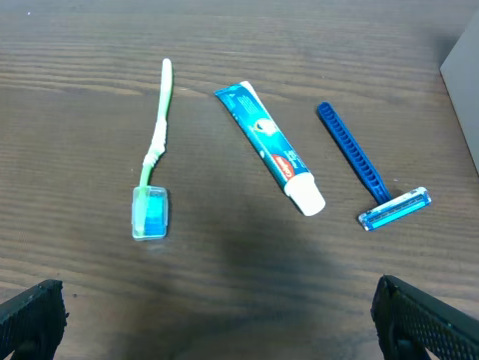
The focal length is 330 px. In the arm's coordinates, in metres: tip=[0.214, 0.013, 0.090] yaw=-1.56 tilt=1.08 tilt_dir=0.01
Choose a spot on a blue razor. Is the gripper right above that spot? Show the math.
Blue razor: pixel (364, 164)
Spot straight below the gripper: (210, 350)
Offset right in the picture ≈ 0.113 m
Offset up in the picture ≈ 0.122 m
Picture right, in the arm's axes = (cos(yaw), sin(yaw)) = (cos(-1.56), sin(-1.56)) = (0.011, -1.000)
Picture up, in the arm's axes = (-sin(yaw), cos(yaw)) = (1.000, 0.011)
Move = offset right * picture right + offset up * picture up = 0.113 * (0.011, -1.000) + 0.122 * (1.000, 0.011) = (0.123, -0.112) m
Goal = tip + move = (0.214, 0.013) + (0.123, -0.112) = (0.337, -0.099) m
Distance to move = sqrt(0.123^2 + (-0.112)^2) = 0.166 m
Lined up (within 0.02 m)? 0.166 >= 0.02, so no
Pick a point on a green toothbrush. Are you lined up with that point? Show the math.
Green toothbrush: pixel (156, 150)
Spot straight below the gripper: (210, 350)
Offset right in the picture ≈ -0.043 m
Offset up in the picture ≈ 0.141 m
Picture right, in the arm's axes = (cos(yaw), sin(yaw)) = (cos(-1.56), sin(-1.56)) = (0.011, -1.000)
Picture up, in the arm's axes = (-sin(yaw), cos(yaw)) = (1.000, 0.011)
Move = offset right * picture right + offset up * picture up = -0.043 * (0.011, -1.000) + 0.141 * (1.000, 0.011) = (0.141, 0.045) m
Goal = tip + move = (0.214, 0.013) + (0.141, 0.045) = (0.355, 0.058) m
Distance to move = sqrt(0.141^2 + 0.045^2) = 0.148 m
Lined up (within 0.02 m)? 0.148 >= 0.02, so no
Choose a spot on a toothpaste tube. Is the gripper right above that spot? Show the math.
Toothpaste tube: pixel (269, 145)
Spot straight below the gripper: (210, 350)
Offset right in the picture ≈ 0.042 m
Offset up in the picture ≈ 0.132 m
Picture right, in the arm's axes = (cos(yaw), sin(yaw)) = (cos(-1.56), sin(-1.56)) = (0.011, -1.000)
Picture up, in the arm's axes = (-sin(yaw), cos(yaw)) = (1.000, 0.011)
Move = offset right * picture right + offset up * picture up = 0.042 * (0.011, -1.000) + 0.132 * (1.000, 0.011) = (0.132, -0.041) m
Goal = tip + move = (0.214, 0.013) + (0.132, -0.041) = (0.346, -0.028) m
Distance to move = sqrt(0.132^2 + (-0.041)^2) = 0.138 m
Lined up (within 0.02 m)? 0.138 >= 0.02, so no
